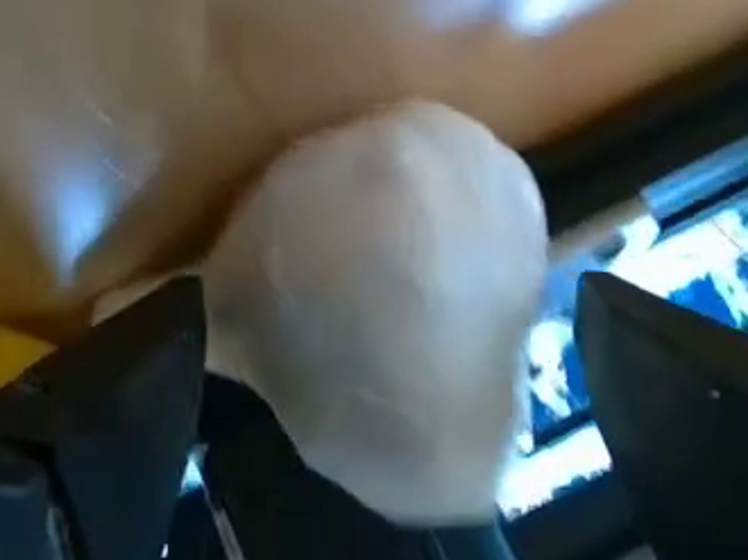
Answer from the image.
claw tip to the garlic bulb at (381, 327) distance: 1 centimeter
